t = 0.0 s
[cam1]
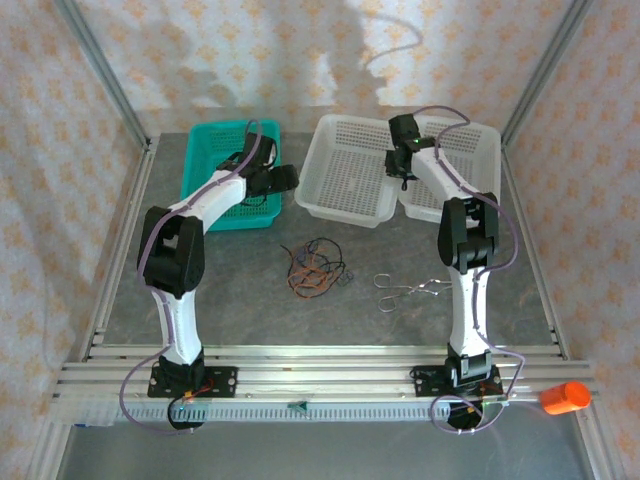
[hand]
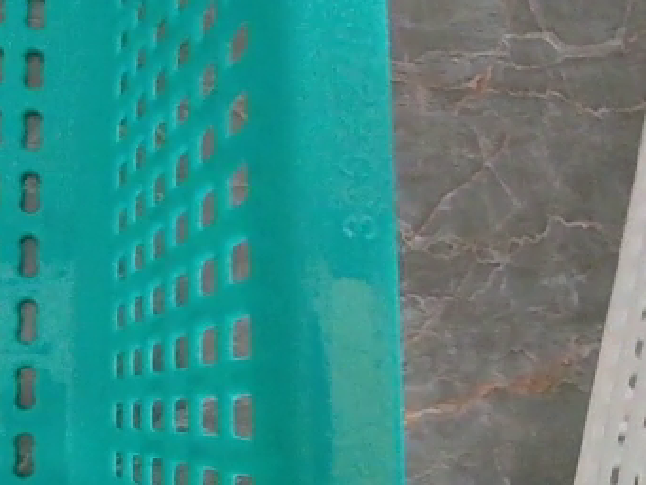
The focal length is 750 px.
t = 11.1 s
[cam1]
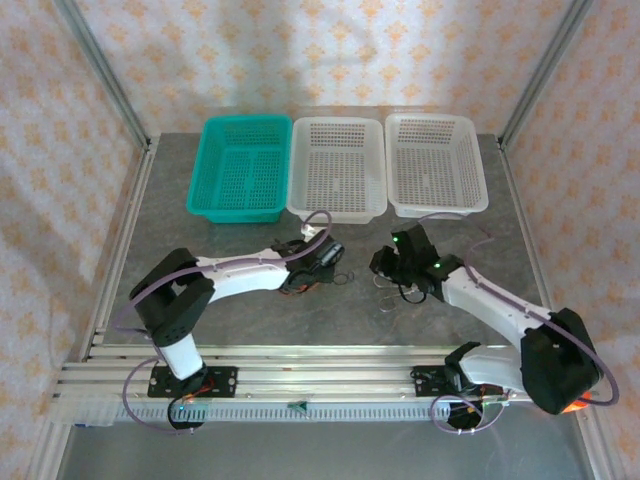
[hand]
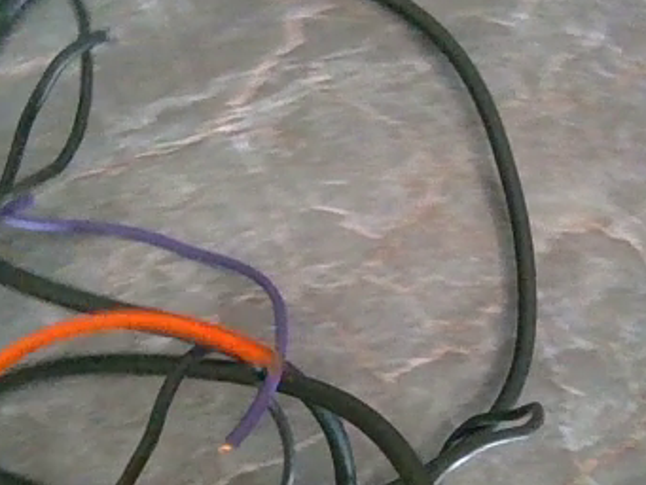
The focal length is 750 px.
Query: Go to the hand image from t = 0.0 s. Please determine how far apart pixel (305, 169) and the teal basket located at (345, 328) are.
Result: 0.8 in
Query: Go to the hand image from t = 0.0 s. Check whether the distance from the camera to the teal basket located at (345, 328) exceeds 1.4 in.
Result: Yes
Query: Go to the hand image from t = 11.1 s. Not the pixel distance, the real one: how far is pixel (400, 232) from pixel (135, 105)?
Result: 2.0 in
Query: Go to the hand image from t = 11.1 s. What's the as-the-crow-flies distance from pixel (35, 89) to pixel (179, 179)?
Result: 1.1 in
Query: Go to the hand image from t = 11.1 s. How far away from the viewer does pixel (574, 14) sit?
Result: 5.6 in
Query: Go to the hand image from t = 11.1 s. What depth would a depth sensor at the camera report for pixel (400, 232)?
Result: 5.2 in
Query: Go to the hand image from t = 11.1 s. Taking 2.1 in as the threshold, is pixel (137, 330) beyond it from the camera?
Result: Yes
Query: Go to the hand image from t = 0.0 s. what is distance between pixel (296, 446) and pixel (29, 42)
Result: 5.4 in
